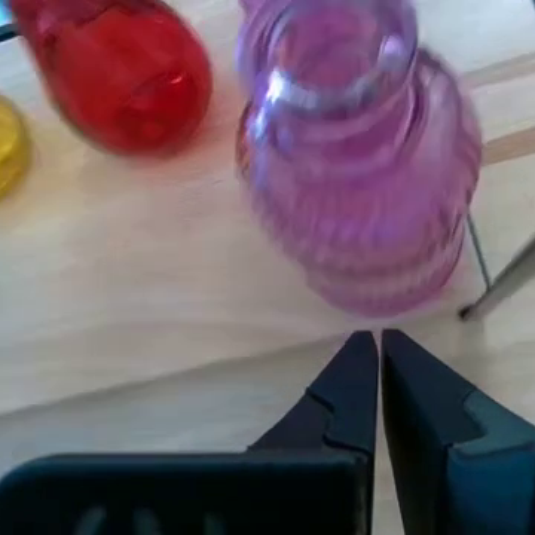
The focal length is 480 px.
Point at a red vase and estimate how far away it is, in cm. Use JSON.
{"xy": [118, 51], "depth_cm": 17.5}
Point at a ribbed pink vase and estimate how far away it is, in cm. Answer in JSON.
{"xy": [358, 131], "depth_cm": 8.5}
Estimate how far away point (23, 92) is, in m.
0.250
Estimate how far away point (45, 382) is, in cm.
21.5
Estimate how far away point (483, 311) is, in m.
0.214
